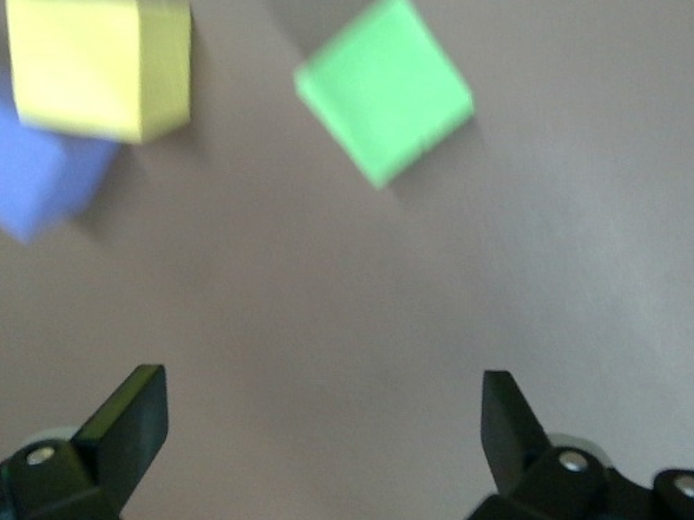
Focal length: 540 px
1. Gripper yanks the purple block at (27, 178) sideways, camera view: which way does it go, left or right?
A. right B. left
A.
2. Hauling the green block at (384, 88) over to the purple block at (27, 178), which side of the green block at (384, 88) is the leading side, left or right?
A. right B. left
B.
